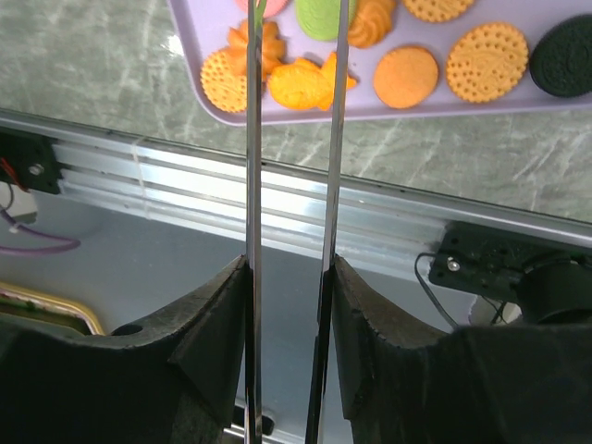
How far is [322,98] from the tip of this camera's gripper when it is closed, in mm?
160

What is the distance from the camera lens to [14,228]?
47.0cm

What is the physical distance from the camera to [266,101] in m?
0.289

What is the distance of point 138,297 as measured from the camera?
0.497 metres

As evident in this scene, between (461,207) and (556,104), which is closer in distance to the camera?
(556,104)

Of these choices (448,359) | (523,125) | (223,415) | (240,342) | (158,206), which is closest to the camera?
(448,359)

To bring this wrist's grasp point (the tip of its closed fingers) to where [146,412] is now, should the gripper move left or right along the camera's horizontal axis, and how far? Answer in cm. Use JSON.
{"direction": "left", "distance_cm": 2.0}

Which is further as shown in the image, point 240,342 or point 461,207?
point 461,207

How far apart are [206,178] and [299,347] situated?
0.821 feet

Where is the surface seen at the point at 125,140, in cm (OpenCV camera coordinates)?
(-17.6, -7.9, 35.8)

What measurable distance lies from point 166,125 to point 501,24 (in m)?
0.274

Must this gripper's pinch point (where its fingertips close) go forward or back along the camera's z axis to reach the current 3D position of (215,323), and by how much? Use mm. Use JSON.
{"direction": "back", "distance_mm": 57}

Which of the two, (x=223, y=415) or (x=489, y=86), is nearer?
(x=223, y=415)

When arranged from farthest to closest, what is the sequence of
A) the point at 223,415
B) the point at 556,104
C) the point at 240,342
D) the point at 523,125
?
the point at 523,125, the point at 556,104, the point at 240,342, the point at 223,415

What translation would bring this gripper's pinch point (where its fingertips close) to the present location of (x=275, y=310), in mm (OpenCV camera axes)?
(-28, 91, 291)

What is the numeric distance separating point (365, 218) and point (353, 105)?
0.106m

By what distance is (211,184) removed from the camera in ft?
1.177

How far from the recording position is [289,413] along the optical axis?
1.871 feet

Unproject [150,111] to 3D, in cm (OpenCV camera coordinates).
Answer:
(-14.0, -10.0, 33.1)

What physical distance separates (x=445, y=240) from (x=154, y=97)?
0.286 metres

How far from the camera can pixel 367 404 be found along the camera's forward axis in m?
0.063

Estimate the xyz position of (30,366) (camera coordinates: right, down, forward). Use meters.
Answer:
(-0.027, 0.015, 0.036)

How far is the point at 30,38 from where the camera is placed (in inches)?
12.63

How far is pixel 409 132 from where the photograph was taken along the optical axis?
28.0cm

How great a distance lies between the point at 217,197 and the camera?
366 mm

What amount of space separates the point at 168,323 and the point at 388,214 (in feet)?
0.880

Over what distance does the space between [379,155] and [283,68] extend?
10.2 centimetres
